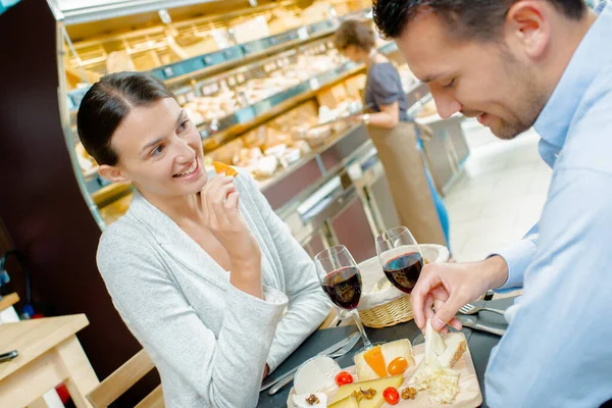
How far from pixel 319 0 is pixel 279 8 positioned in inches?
27.0

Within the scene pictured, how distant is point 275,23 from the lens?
14.9ft

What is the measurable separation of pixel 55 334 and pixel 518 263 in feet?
6.22

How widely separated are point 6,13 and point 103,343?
1.83 meters

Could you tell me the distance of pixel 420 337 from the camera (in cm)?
115

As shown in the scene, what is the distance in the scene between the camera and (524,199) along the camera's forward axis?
184 inches

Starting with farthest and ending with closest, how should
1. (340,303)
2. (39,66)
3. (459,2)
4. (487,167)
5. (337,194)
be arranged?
(487,167) > (337,194) > (39,66) > (340,303) > (459,2)

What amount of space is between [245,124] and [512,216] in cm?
235

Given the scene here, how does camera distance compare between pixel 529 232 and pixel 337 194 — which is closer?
pixel 529 232

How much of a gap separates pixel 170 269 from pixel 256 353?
0.40 metres

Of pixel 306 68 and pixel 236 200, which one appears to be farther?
pixel 306 68

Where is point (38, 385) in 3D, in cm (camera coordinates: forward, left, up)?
(216, 111, -75)

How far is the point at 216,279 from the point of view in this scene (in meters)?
1.55

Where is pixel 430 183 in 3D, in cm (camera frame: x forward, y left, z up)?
(402, -96, 16)

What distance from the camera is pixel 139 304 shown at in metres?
1.42

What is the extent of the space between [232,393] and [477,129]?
6730mm

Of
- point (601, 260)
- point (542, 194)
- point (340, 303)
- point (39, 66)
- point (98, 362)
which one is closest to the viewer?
point (601, 260)

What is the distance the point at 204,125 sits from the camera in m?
3.21

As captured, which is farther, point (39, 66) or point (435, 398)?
point (39, 66)

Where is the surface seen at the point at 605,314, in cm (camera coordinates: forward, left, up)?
(65, -37, -14)

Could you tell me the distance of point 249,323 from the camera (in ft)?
4.26

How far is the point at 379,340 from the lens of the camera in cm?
124

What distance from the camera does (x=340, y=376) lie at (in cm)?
109
